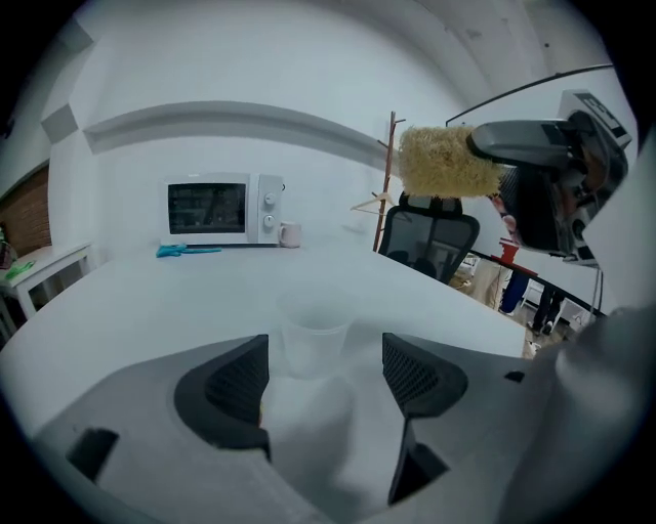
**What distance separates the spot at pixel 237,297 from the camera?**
23.3 centimeters

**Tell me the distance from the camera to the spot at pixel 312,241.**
76.2 centimeters

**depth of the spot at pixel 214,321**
17.1 centimeters

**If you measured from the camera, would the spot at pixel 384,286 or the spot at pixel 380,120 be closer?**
the spot at pixel 384,286

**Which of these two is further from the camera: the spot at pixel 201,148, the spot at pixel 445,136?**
the spot at pixel 201,148

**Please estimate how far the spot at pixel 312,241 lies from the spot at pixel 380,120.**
104.0 centimeters

